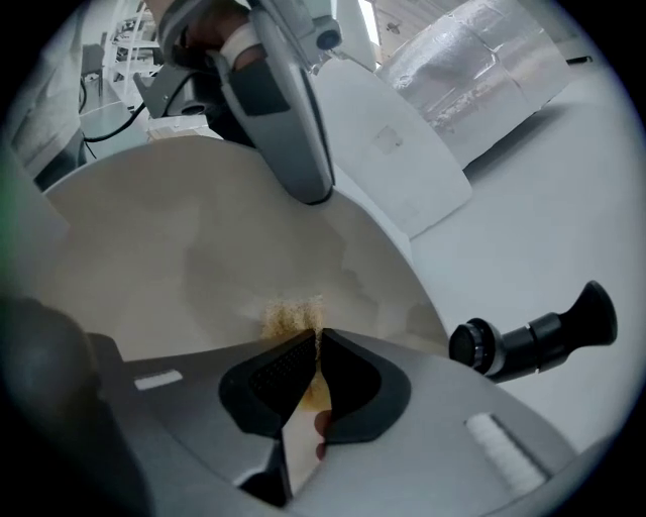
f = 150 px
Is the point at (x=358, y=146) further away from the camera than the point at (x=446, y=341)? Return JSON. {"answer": true}
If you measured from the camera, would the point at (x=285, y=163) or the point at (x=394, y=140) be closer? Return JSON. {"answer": "point at (x=285, y=163)"}
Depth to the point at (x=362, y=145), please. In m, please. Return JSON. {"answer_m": 0.329}
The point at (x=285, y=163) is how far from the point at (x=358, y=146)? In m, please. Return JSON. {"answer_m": 0.366}
